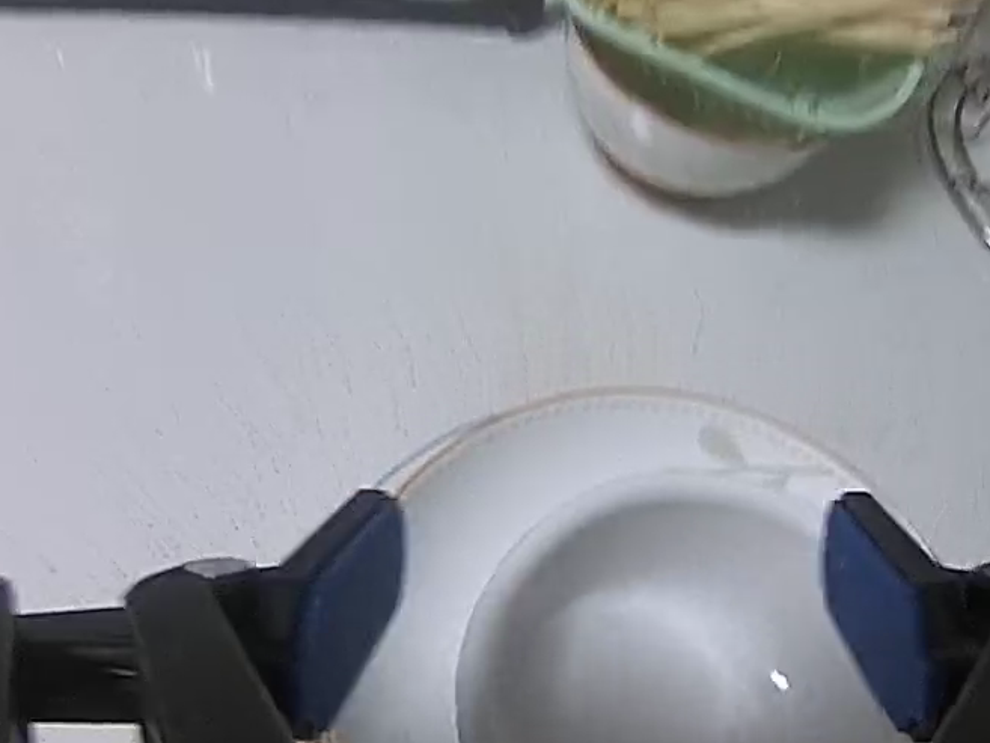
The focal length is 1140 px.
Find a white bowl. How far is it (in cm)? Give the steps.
Pixel: (663, 152)
Endpoints: (571, 89), (772, 183)
Span in pixels = sqrt((772 - 571)^2 + (183 - 89)^2) = 222 px
Real span: about 8.2 cm
Distance from the camera = focal length * real span / span in pixels = 1140 * 8.2 / 222 = 42.1 cm
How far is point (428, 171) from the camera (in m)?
0.428
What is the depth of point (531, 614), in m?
0.282
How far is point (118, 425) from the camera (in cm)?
32.9
